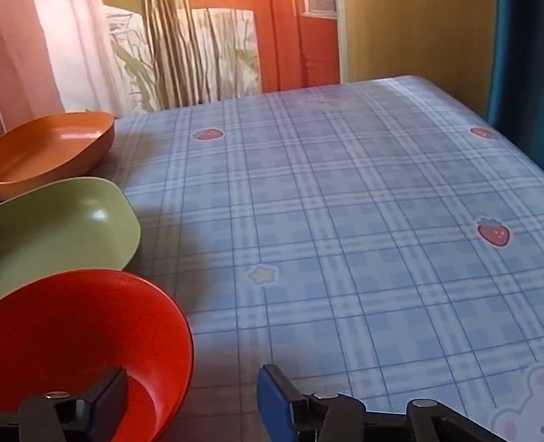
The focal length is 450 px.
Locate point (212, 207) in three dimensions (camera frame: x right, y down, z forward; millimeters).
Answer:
(-43, -10, 328)

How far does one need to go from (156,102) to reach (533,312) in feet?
1.734

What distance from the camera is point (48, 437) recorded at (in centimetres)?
6.9

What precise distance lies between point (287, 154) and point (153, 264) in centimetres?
16.4

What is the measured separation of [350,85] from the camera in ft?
1.793

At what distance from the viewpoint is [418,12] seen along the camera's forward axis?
60.6 cm

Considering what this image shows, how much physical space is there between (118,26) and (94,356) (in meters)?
0.492

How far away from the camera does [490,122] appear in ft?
2.071

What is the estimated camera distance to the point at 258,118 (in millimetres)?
458

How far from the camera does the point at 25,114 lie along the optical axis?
0.593 meters

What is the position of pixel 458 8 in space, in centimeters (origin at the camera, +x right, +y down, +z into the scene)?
(28.7, -31.7, 58.3)

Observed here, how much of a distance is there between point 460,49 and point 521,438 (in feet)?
1.977

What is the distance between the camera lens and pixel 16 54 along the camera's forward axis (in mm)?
535

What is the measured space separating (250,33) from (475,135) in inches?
11.82

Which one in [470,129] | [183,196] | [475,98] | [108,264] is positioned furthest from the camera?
[475,98]

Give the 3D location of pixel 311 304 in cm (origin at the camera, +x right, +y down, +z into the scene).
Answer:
(2.2, 4.5, 24.4)

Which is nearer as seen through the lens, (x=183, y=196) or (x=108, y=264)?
(x=108, y=264)

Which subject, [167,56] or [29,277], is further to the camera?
[167,56]

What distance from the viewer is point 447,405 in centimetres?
18.6

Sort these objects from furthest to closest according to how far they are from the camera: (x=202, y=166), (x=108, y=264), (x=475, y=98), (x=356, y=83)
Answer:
(x=475, y=98) → (x=356, y=83) → (x=202, y=166) → (x=108, y=264)

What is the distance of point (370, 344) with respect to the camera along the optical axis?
0.218m

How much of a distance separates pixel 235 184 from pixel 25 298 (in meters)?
0.209

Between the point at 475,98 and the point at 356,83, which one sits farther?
the point at 475,98
